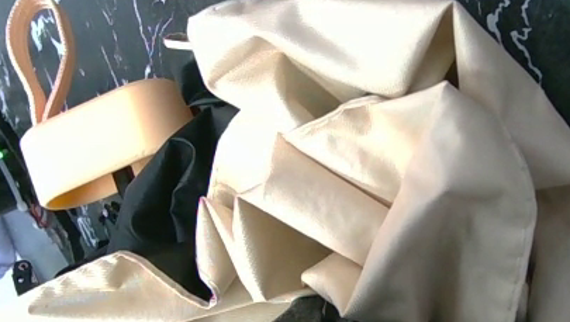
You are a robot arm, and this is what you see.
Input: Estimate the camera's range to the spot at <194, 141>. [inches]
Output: 6.5 in.
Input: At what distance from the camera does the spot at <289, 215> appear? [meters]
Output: 0.108 m.
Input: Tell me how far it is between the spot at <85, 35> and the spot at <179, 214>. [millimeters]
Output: 132 mm.
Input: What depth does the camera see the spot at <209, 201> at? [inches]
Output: 5.1 in.
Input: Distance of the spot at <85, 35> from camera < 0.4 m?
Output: Yes.
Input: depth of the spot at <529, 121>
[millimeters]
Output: 84 mm.
